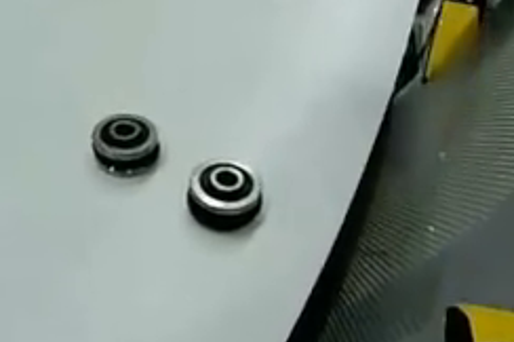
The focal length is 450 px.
Teleop here, how wide is the small metal wheel located at [226, 186] so I can set the jaws? Report lengths in m. Number only.
Answer: 0.041
Tell me the distance from the camera to the small metal wheel located at [226, 186]. Report lengths in m. Number only.
Answer: 0.251
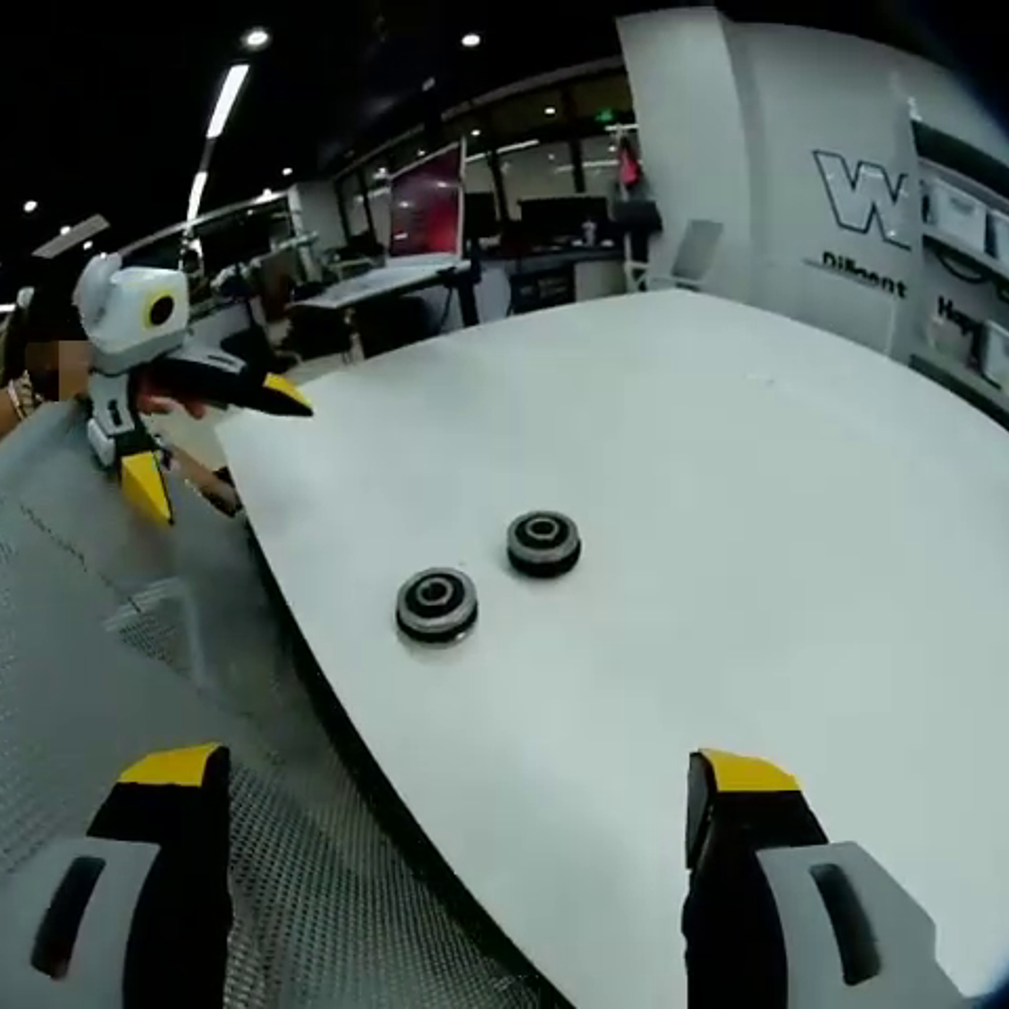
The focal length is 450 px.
Tell me the distance from the camera to the small metal wheel located at [438, 600]. Report lengths in m. Number only.
Answer: 0.216
